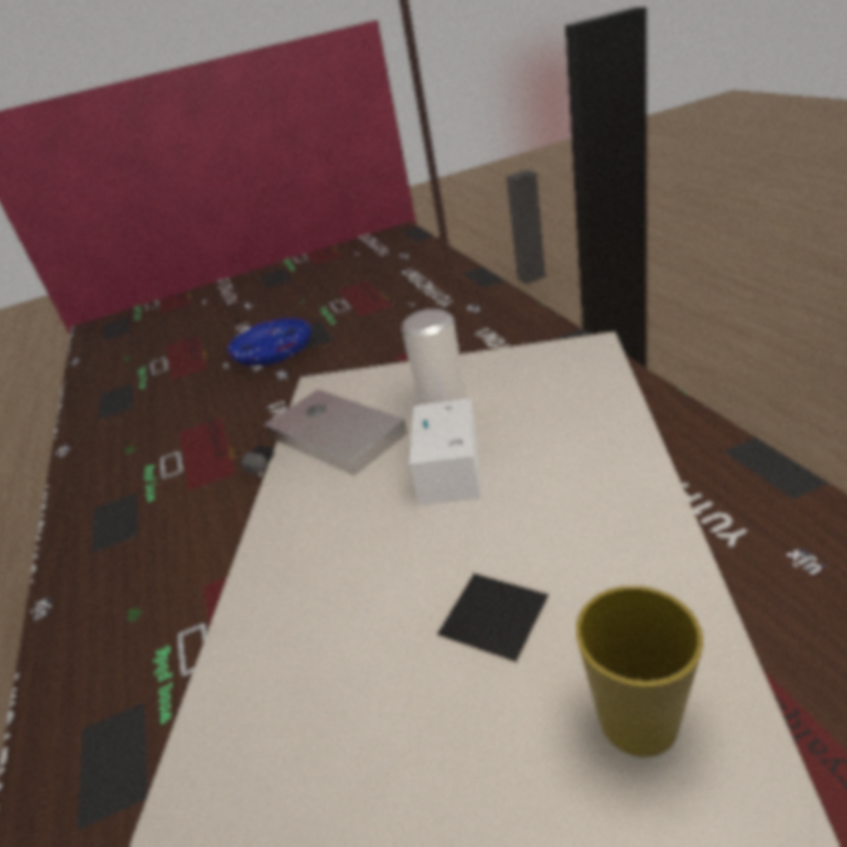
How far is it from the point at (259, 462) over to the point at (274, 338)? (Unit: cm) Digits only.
34
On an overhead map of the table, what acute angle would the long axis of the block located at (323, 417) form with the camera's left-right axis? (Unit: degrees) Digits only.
41
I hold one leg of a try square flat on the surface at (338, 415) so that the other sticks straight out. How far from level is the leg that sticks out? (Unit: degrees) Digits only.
89
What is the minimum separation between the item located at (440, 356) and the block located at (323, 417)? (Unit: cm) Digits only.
2
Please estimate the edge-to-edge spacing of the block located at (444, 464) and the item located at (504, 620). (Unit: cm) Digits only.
10
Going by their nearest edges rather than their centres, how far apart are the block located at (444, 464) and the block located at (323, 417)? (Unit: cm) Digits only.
3
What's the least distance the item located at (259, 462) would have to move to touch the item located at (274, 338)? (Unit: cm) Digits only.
21
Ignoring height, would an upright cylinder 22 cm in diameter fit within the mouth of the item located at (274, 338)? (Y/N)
N
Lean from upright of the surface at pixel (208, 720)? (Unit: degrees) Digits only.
90
